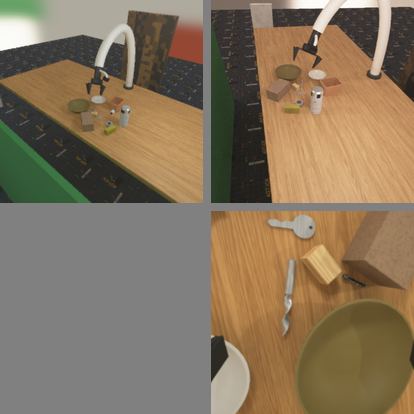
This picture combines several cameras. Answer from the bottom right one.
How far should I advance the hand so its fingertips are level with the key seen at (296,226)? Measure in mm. It's 140 mm.
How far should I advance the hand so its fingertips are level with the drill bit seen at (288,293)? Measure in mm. It's 109 mm.
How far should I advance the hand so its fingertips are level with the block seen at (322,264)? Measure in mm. It's 115 mm.
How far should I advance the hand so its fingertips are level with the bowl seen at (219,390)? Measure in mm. It's 56 mm.
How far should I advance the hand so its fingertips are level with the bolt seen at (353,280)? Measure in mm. It's 147 mm.
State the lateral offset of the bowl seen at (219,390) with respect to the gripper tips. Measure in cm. I'd say 11.1 cm left.
